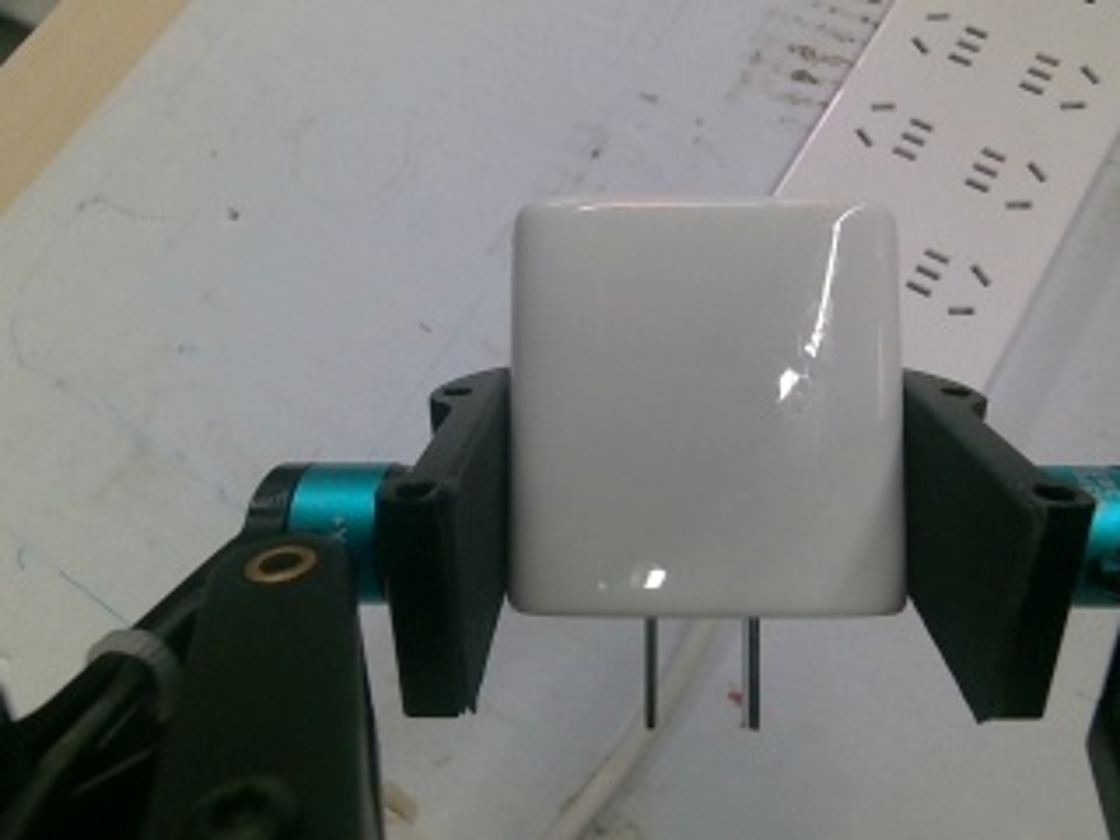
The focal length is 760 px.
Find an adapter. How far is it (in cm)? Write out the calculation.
Location: (705, 428)
Edges: (512, 409), (901, 409)
Apparent size = 901 - 512 = 389 px
Physical size ~ 4.8 cm
Depth = focal length * physical size / apparent size = 760 * 4.8 / 389 = 9.4 cm
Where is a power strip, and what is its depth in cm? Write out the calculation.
Location: (992, 120)
Edges: (847, 78), (1079, 201)
Apparent size = sqrt((1079 - 847)**2 + (201 - 78)**2) = 263 px
Physical size ~ 8.5 cm
Depth = focal length * physical size / apparent size = 760 * 8.5 / 263 = 24.6 cm
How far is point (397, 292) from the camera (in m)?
0.286
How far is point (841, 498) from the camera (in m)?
0.091
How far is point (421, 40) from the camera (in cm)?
32.2
